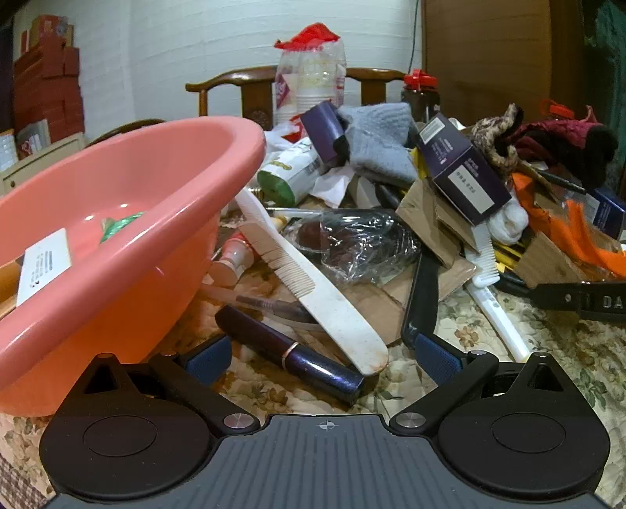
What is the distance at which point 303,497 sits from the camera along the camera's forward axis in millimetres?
38

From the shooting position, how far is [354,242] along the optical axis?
197mm

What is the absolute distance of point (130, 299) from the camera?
9.4 cm

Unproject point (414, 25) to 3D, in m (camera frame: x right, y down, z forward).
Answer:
(0.435, -1.157, 1.008)

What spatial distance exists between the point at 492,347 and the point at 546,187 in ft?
0.514

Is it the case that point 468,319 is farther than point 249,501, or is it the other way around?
point 468,319

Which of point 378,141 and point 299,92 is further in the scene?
point 299,92

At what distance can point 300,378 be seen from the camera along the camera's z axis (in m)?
0.145

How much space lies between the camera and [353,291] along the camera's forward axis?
20.3 centimetres

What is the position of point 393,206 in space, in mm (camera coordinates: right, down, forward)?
(58, -48, 237)

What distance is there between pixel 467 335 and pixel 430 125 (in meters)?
0.218

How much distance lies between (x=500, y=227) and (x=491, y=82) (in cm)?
90.6

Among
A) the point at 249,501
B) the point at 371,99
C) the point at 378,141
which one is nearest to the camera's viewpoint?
the point at 249,501

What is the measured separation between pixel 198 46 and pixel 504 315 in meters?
1.439

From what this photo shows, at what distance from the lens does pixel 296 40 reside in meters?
0.357

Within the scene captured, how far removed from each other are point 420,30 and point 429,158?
136.6cm

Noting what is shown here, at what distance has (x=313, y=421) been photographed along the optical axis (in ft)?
0.198

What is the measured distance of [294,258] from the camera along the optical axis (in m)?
0.209

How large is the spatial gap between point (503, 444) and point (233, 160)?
0.137m

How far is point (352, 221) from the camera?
0.208 meters

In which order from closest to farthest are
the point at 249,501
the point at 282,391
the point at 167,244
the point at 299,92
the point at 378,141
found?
the point at 249,501, the point at 167,244, the point at 282,391, the point at 378,141, the point at 299,92

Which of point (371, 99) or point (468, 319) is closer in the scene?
point (468, 319)

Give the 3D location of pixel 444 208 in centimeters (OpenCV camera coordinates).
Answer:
(9.2, -4.3, 20.9)
